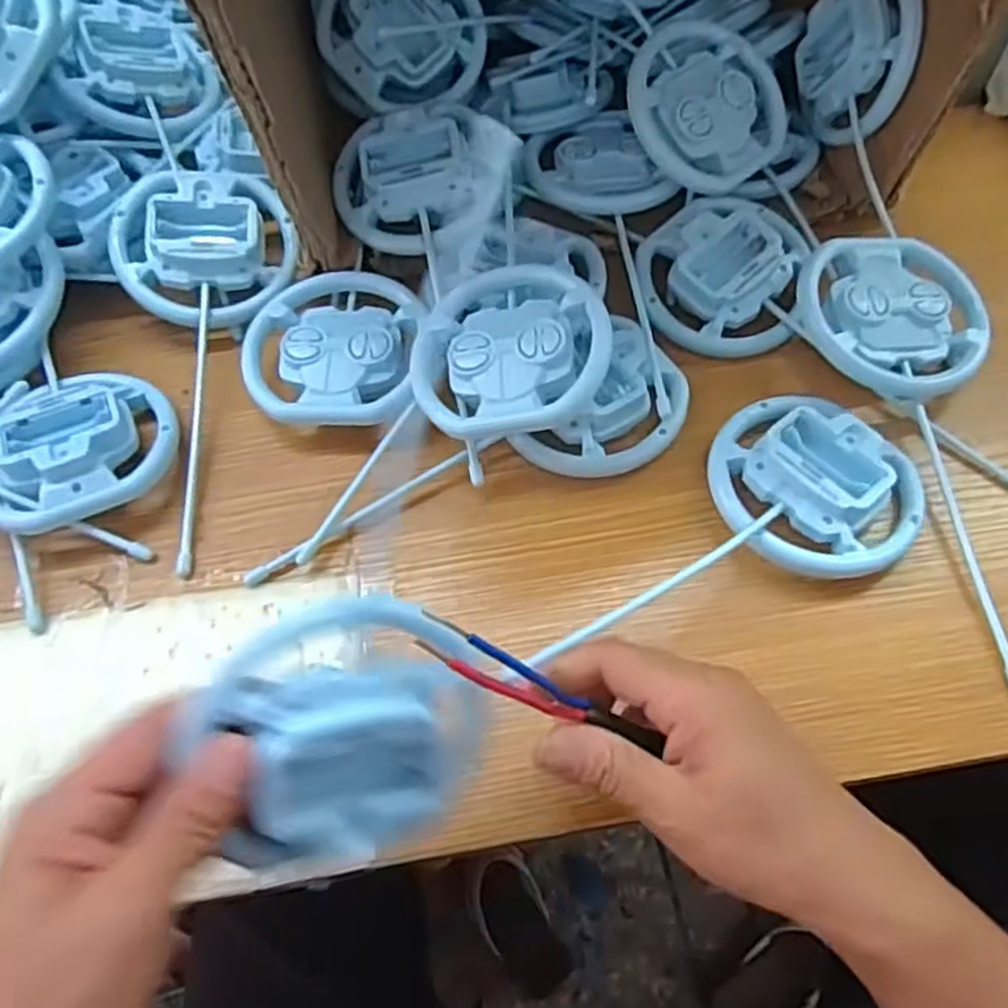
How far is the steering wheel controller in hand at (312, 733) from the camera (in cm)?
27.5
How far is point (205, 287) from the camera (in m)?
0.442
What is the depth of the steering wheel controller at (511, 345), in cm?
42.9
